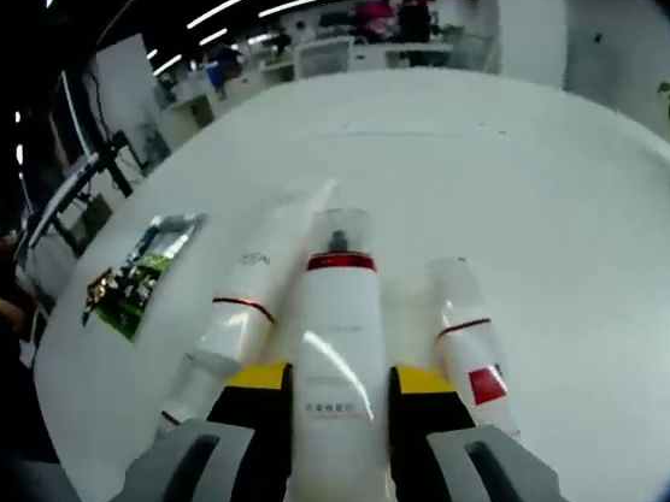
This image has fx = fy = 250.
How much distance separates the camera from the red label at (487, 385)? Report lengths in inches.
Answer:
Close to 3.1 inches.
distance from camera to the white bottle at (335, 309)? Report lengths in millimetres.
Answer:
That's 104 millimetres.
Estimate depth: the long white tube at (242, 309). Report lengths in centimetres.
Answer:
Depth: 13.3 centimetres.
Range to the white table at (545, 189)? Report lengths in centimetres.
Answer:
18.2 centimetres, roughly.
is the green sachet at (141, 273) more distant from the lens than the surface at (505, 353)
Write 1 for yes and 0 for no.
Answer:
1
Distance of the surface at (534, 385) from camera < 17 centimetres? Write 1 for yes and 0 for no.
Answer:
1
